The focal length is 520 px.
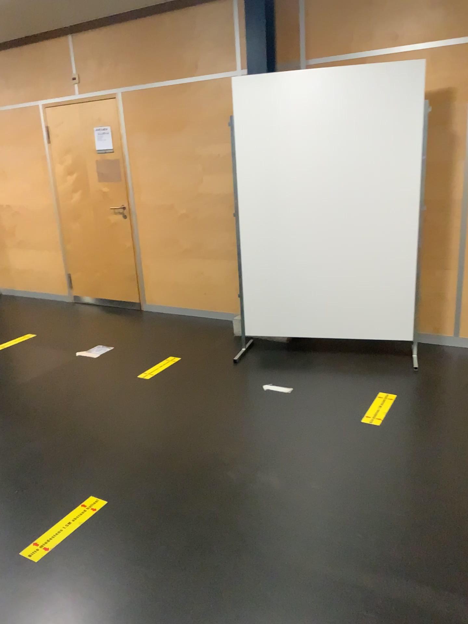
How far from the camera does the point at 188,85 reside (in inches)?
172

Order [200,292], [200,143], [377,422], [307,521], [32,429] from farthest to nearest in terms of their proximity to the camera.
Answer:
[200,292] → [200,143] → [32,429] → [377,422] → [307,521]

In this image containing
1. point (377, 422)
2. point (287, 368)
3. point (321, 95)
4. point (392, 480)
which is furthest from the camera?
point (287, 368)

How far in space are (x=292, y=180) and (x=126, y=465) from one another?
211 centimetres

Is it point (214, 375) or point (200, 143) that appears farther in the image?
point (200, 143)

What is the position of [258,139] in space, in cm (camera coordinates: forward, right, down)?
(348, 17, -111)

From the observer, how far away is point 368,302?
143 inches

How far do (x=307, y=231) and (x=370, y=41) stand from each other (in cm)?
137

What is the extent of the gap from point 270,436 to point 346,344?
4.57ft

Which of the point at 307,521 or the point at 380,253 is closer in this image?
the point at 307,521

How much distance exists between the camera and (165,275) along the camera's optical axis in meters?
4.99

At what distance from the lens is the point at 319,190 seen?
349 centimetres

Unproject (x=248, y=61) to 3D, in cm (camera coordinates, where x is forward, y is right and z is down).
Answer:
(382, 12, -180)

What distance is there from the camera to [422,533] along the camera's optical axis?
200 centimetres

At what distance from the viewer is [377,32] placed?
11.6 ft

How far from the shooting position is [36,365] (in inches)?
155

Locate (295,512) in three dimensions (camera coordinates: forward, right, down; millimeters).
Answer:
(2168, 259, 864)

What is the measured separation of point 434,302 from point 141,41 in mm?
3251

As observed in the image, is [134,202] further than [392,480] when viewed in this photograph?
Yes

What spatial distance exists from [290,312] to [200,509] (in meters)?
1.87

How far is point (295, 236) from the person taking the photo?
363 centimetres

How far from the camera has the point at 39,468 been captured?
8.48 feet

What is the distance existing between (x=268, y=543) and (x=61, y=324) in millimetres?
3385
